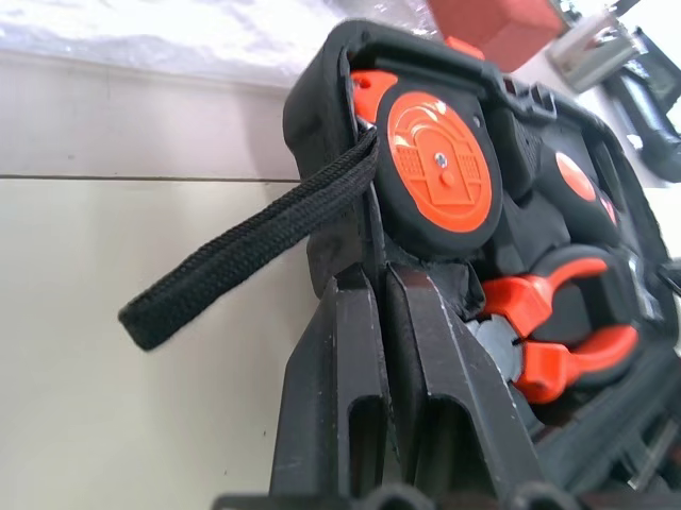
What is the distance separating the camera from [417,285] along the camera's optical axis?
0.262 feet

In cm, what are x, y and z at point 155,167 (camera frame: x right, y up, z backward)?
(-5.5, 2.7, -12.5)

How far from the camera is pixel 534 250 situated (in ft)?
0.496

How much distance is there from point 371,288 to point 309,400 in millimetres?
31

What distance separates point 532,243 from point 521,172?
0.028 meters

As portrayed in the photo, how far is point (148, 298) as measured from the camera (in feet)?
0.211

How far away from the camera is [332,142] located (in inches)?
4.04

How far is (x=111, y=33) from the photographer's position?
13.2 centimetres

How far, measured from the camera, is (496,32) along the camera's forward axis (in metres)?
0.287

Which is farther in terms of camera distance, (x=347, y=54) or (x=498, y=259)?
(x=498, y=259)

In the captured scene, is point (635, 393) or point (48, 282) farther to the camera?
point (635, 393)

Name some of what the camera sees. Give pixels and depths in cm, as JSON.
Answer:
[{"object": "round orange-faced tape measure", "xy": [442, 169], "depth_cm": 12.6}, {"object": "black strap", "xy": [255, 249], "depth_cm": 7.0}]

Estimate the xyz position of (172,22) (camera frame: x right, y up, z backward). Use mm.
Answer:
(-60, 83, -147)

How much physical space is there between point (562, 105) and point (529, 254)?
0.326ft

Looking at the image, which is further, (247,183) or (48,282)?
(247,183)

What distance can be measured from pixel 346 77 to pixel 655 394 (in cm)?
16.1

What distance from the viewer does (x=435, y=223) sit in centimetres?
11.6

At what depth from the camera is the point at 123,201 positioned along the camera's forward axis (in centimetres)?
11.4
